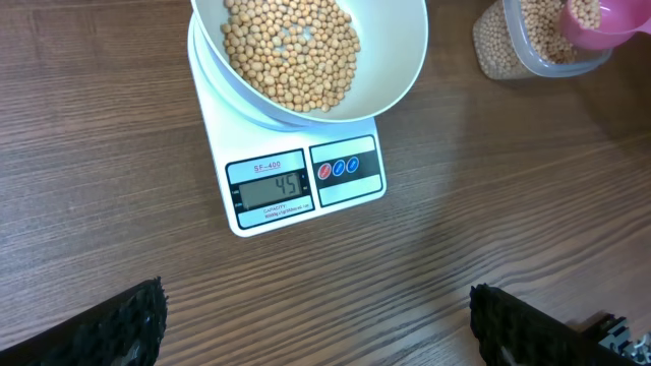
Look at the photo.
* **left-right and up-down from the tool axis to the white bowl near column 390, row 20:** 2.1 in right, 2.9 in up.
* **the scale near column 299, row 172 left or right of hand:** Left.
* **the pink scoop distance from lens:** 12.8 in.
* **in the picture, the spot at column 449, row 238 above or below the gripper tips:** Above.
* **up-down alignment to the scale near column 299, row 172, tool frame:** 1.8 in down.
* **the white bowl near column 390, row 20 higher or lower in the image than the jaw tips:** Higher.
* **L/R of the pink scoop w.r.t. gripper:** Right.
